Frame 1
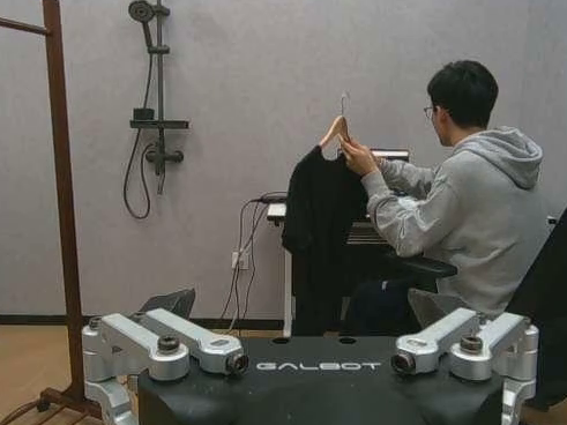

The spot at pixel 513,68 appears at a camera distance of 225 centimeters.
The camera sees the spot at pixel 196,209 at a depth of 241 centimeters.
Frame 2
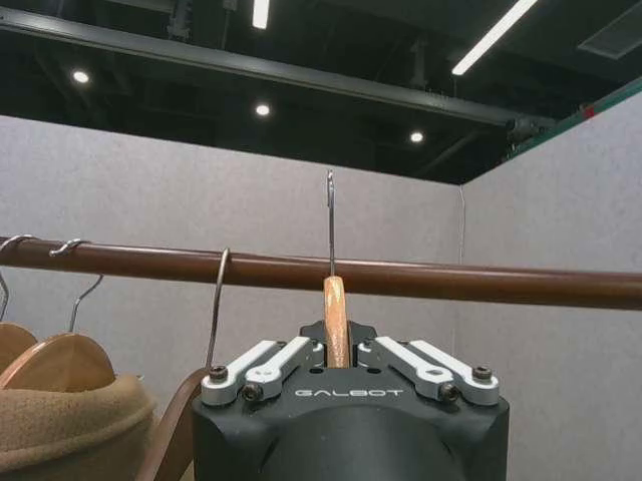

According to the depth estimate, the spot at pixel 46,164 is 86 centimeters from the camera.
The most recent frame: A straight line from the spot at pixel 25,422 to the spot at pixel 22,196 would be 79 centimeters long.
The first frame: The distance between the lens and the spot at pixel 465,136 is 140 centimeters.
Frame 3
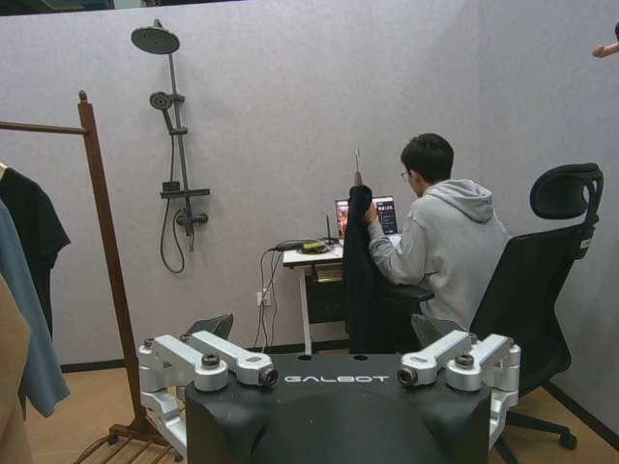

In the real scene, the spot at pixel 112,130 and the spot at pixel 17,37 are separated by 72 centimeters, point to point.
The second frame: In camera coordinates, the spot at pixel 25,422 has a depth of 23 centimeters.
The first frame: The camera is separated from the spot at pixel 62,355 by 221 centimeters.
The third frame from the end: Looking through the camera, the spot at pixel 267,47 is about 225 centimeters away.
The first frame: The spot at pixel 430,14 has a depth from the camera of 221 centimeters.
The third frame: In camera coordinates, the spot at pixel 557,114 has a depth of 167 centimeters.
